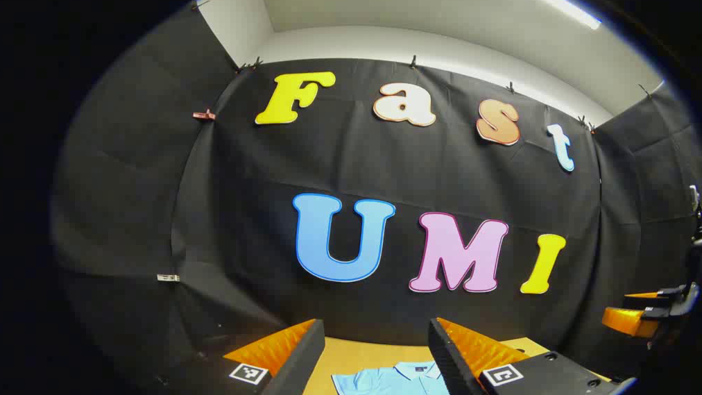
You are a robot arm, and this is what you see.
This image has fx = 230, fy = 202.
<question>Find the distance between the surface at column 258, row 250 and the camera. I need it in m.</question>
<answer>0.740 m</answer>
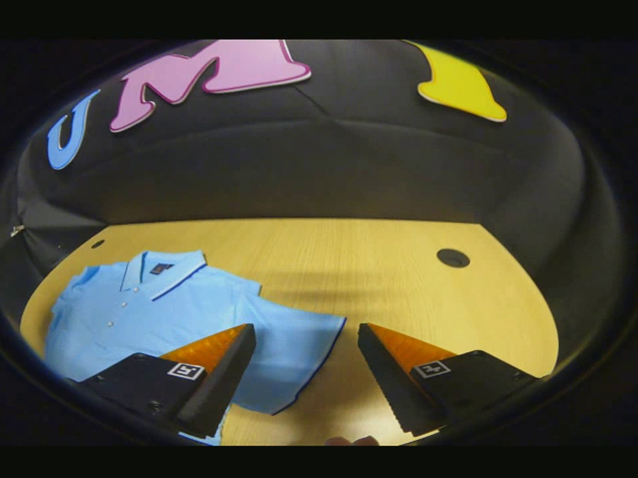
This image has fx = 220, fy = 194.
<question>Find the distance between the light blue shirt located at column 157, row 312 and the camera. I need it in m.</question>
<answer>0.214 m</answer>
